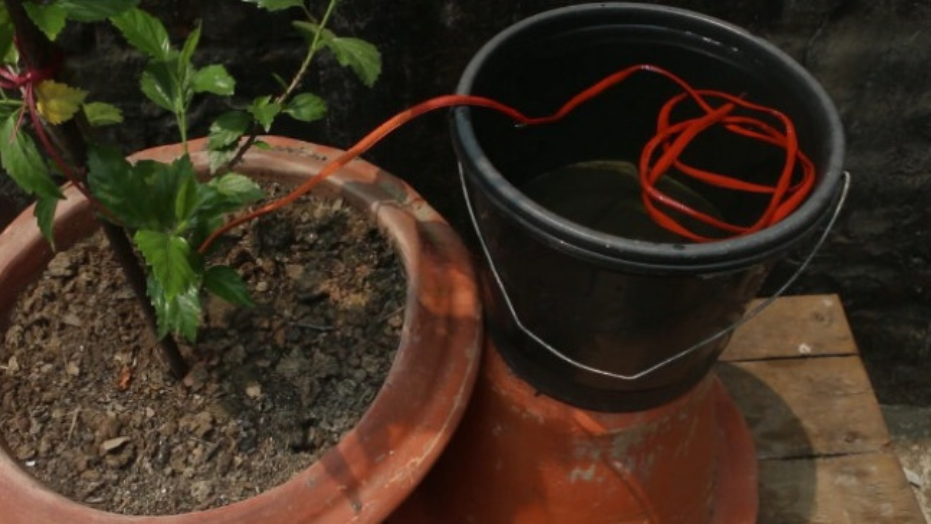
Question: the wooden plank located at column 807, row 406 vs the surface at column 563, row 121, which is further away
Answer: The wooden plank located at column 807, row 406.

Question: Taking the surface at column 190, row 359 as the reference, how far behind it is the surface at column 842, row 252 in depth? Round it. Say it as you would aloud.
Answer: Thirty-three centimetres.

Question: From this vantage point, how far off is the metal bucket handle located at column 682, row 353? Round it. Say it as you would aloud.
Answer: Eighty-three centimetres.

